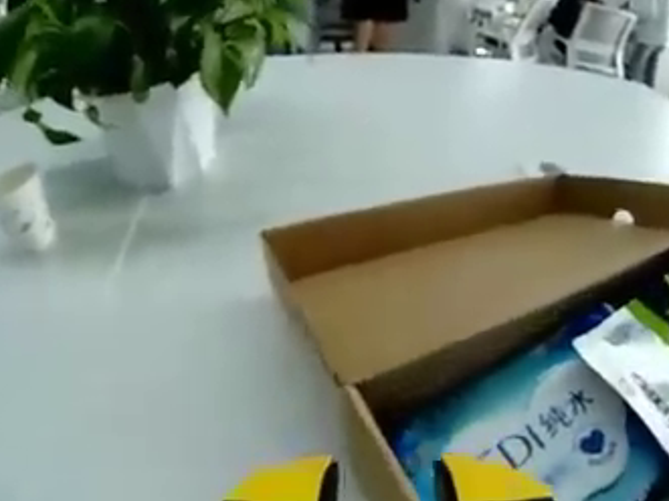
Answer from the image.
Determine whether the shoe box at x=538, y=336 is positioned at a distance of less than 4 inches from the camera. Reply YES or NO.
=> NO
For this image, is the camera closer to the soft packet at x=548, y=433 or not, when compared with the tabletop at x=33, y=396? Reply YES or NO.
=> YES
What's the camera depth reading for the spot at x=320, y=469?
=> 4.0 inches
Given the spot at x=162, y=19 and the spot at x=122, y=112, return the one closer to the camera.
=> the spot at x=162, y=19
